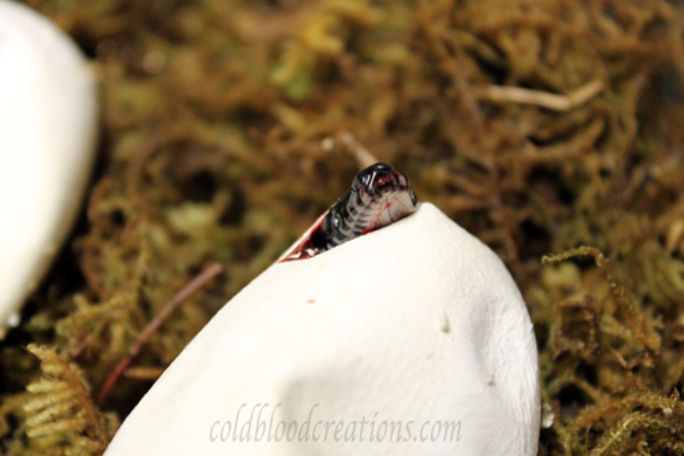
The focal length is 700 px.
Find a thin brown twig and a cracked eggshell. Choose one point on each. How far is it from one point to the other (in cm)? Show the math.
Thin brown twig: at (156, 325), depth ≈ 5.4 cm
Cracked eggshell: at (356, 355), depth ≈ 3.8 cm
Gap across the image ≈ 1.5 cm
Depth gap = 5.4 - 3.8 = 1.6 cm
Total distance = sqrt(gap across the image^2 + depth gap^2) = sqrt(1.5^2 + 1.6^2) = 2.2 cm
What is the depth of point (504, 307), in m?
0.04
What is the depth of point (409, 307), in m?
0.04
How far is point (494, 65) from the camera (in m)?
0.07
